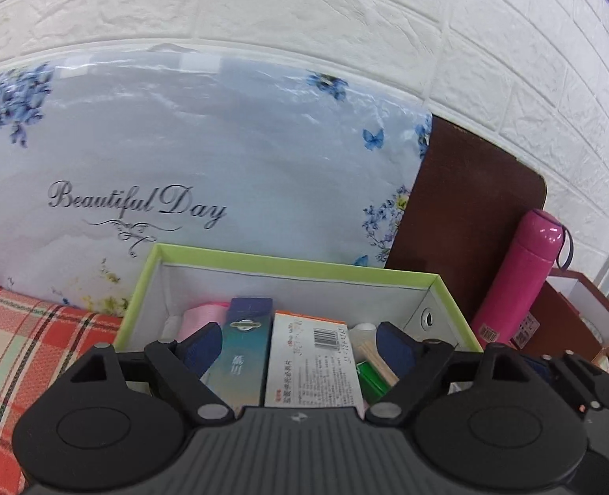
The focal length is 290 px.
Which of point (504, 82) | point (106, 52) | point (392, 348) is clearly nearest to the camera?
point (392, 348)

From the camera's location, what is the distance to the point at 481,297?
0.341m

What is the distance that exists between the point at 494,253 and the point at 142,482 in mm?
375

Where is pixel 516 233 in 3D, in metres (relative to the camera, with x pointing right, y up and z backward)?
(0.246, 0.018, -0.276)

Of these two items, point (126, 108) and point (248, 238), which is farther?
point (248, 238)

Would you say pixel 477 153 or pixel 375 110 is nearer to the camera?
pixel 375 110

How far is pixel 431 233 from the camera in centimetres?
27.1

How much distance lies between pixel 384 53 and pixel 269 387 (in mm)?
266

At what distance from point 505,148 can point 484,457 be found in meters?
0.324

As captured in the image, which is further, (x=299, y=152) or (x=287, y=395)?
(x=299, y=152)

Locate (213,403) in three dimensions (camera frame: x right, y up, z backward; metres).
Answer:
(-0.021, -0.037, -0.060)

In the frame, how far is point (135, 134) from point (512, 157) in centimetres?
34.8

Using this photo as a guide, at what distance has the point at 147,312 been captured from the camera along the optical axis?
19.6cm

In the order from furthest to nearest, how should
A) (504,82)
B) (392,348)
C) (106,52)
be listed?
1. (504,82)
2. (106,52)
3. (392,348)

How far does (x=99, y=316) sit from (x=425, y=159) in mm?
356

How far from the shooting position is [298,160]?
0.214 meters

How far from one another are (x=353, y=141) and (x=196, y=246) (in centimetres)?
15.5

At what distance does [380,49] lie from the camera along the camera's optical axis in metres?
0.194

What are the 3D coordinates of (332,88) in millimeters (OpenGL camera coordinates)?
(21, 116, -190)

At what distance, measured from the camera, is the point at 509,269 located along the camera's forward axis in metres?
0.279

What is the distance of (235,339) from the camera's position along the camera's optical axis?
216mm

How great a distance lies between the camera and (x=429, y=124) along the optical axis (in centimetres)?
21.2

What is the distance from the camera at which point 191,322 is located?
24.9 centimetres
